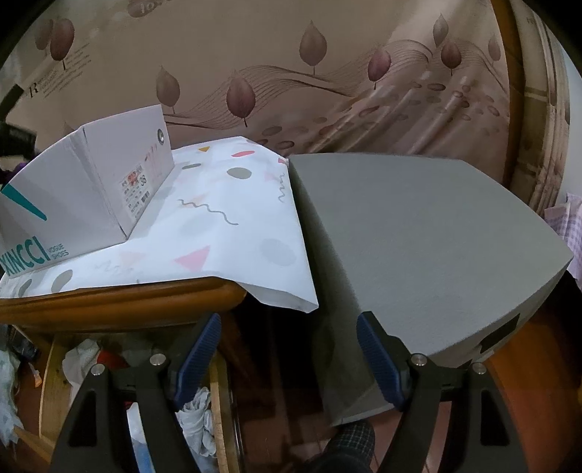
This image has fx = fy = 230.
<question>What's the z-distance of the surface at 215,239 from the camera, in inches? Format: JSON</question>
<answer>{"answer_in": 6.5}</answer>
<question>What depth does the camera see the surface at 235,437 at, in inches? Format: JSON</question>
<answer>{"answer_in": 7.1}</answer>
<question>Which one is closer up, the surface at 468,216 or the surface at 138,236? Format: JSON</question>
<answer>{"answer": "surface at 138,236"}</answer>
